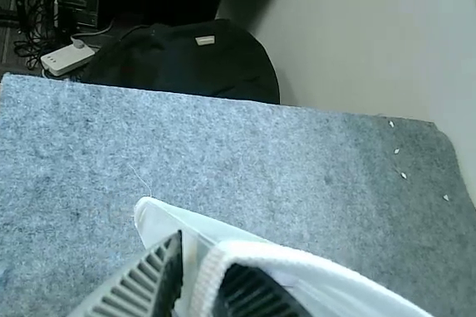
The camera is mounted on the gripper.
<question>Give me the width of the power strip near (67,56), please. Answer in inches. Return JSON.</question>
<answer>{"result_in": 3.7}</answer>
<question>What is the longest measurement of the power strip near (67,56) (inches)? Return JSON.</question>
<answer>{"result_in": 7.9}</answer>
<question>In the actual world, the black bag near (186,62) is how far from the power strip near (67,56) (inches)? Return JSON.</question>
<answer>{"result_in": 31.6}</answer>
